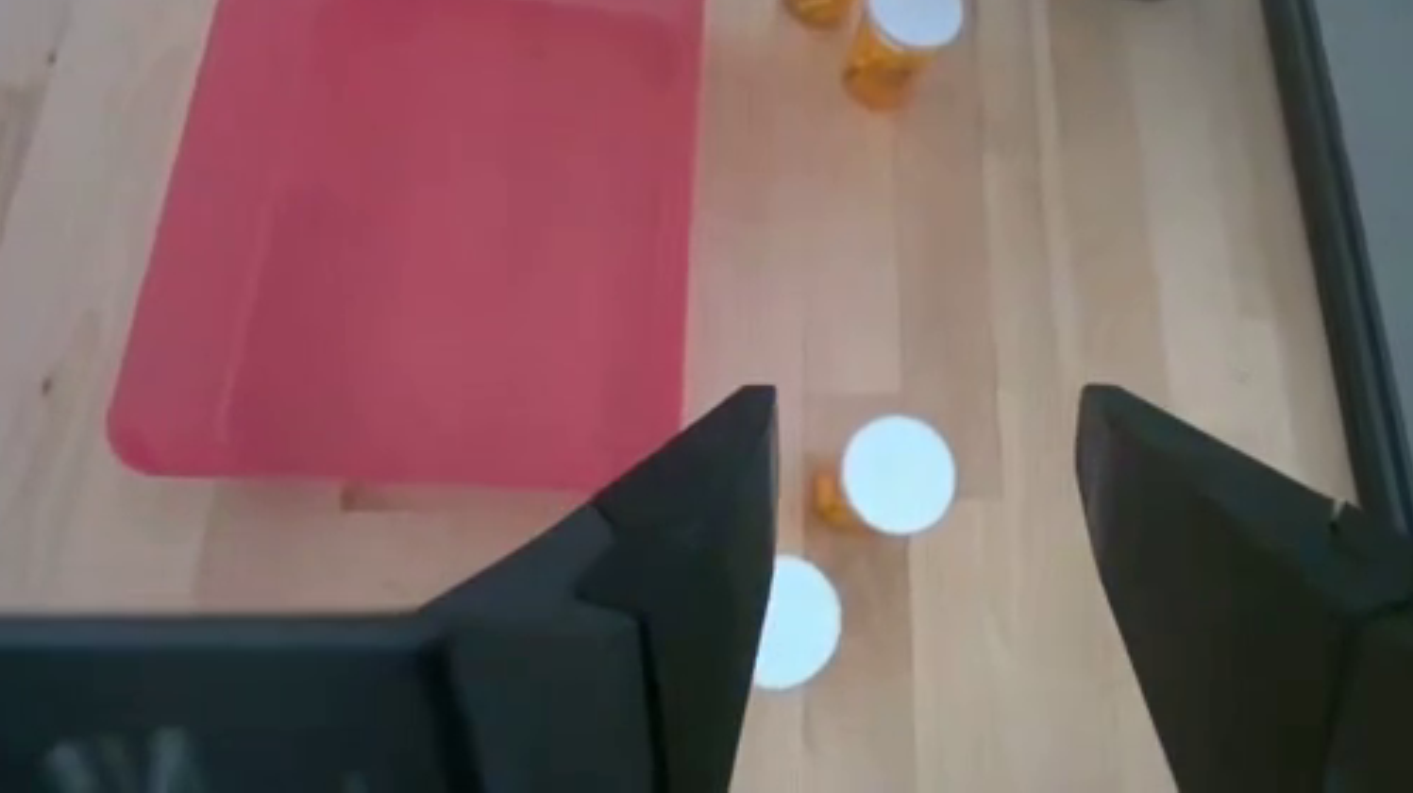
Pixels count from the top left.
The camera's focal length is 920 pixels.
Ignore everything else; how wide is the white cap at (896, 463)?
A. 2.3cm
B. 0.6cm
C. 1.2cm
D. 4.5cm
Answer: D.
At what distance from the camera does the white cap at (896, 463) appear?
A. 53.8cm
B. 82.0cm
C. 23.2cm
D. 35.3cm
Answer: D.
